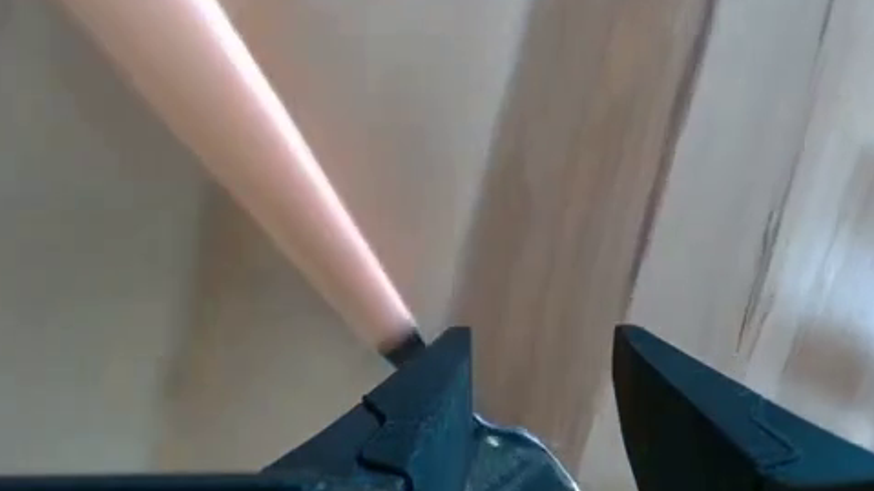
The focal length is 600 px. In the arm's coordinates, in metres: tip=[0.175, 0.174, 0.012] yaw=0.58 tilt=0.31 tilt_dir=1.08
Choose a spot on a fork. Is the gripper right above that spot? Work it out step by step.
Fork: pixel (356, 283)
Going straight down, the gripper lands at: (508, 305)
Error right in the image ≈ -0.034 m
Error up in the image ≈ 0.009 m
Image right, in the arm's axes = (cos(yaw), sin(yaw)) = (cos(0.58), sin(0.58)) = (0.836, 0.548)
Image up, in the arm's axes = (-sin(yaw), cos(yaw)) = (-0.548, 0.836)
Move = error right * image right + error up * image up = -0.034 * (0.836, 0.548) + 0.009 * (-0.548, 0.836) = (-0.033, -0.011) m
Target = tip + move = (0.175, 0.174) + (-0.033, -0.011) = (0.142, 0.163) m
Distance to move = sqrt((-0.033)^2 + (-0.011)^2) = 0.035 m
Lined up (within 0.02 m)? 0.035 >= 0.02, so no
